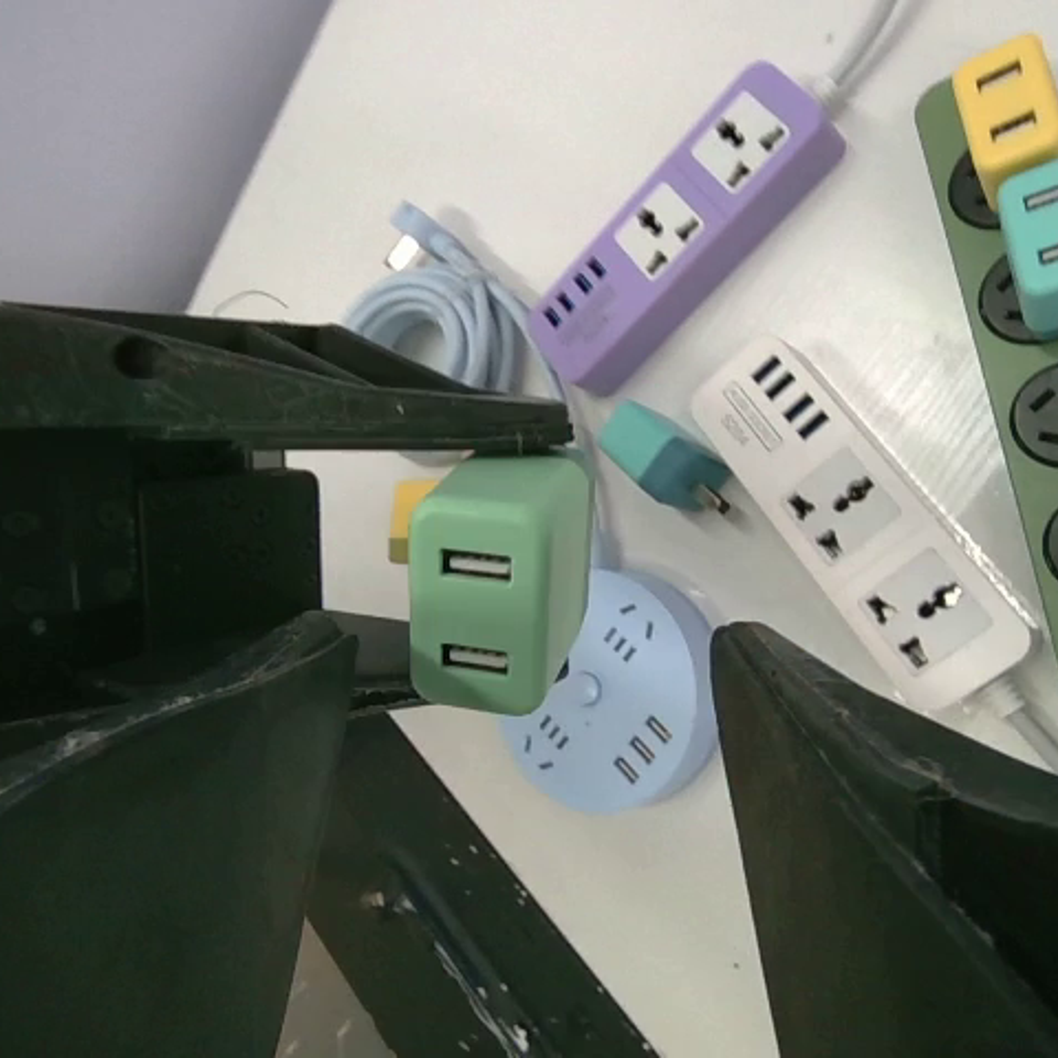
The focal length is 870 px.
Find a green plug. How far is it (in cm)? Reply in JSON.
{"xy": [501, 534], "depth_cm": 14.5}
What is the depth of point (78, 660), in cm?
18.2
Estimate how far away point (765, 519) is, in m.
0.37
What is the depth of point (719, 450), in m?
0.36
